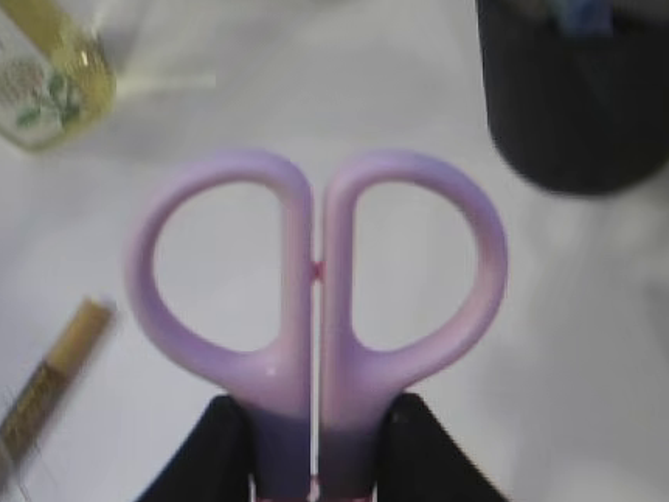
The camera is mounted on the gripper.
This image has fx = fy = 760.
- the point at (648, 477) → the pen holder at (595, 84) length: 13.8 cm.
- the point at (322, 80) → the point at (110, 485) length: 20.2 cm.
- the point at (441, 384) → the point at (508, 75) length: 11.9 cm.
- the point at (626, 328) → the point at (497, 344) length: 4.7 cm.
